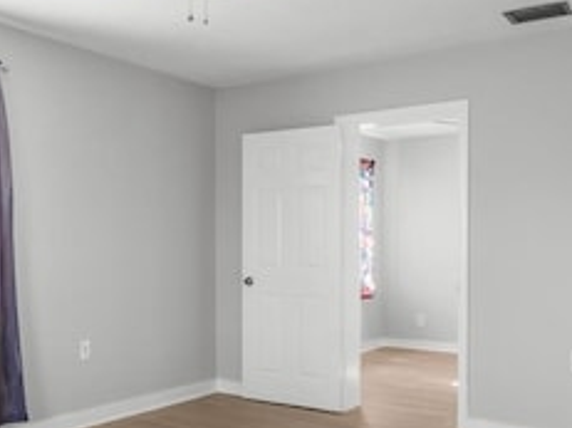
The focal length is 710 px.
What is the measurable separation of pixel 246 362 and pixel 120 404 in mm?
1225

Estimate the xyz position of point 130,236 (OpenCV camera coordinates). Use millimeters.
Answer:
(-1153, 165, 5078)

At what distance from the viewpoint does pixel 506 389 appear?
484cm

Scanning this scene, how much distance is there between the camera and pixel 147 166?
5.29m

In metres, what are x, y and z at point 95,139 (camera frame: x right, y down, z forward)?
(-1.33, -0.51, 4.79)

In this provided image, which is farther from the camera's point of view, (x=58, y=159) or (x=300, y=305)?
(x=300, y=305)

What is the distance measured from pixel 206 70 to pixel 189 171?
82 centimetres

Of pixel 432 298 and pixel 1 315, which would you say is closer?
pixel 1 315

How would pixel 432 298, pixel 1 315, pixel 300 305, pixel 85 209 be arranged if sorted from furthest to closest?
pixel 432 298 > pixel 300 305 > pixel 85 209 > pixel 1 315

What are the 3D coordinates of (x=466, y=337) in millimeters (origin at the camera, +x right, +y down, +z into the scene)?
(1113, 822, 4964)

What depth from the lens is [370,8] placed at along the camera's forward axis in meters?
4.21

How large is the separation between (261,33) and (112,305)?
207cm

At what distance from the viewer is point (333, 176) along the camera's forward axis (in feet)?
18.0

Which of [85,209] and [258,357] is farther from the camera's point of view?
[258,357]

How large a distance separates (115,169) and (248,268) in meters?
1.45

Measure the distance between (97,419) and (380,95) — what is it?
3.03m

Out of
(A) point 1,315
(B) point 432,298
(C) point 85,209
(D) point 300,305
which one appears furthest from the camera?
(B) point 432,298

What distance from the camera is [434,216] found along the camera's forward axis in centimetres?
874

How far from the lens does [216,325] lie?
5.97 m

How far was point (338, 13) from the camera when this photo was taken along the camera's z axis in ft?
14.0

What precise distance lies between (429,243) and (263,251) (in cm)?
347

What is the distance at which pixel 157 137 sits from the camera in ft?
17.8

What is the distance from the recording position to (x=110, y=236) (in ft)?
16.0
